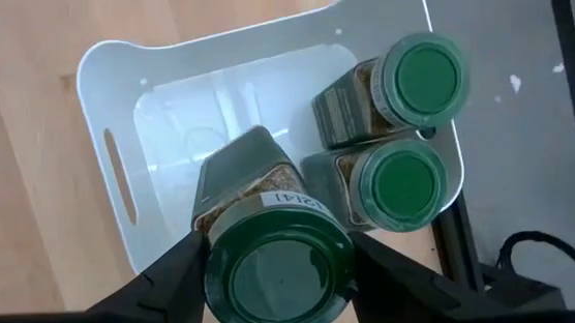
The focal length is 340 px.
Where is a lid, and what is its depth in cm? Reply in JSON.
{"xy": [426, 71], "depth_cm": 15.7}
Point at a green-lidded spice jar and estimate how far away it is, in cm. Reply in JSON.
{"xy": [279, 269], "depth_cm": 9.1}
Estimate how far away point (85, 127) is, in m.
0.251
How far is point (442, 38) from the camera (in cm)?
15.7
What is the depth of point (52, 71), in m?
0.247
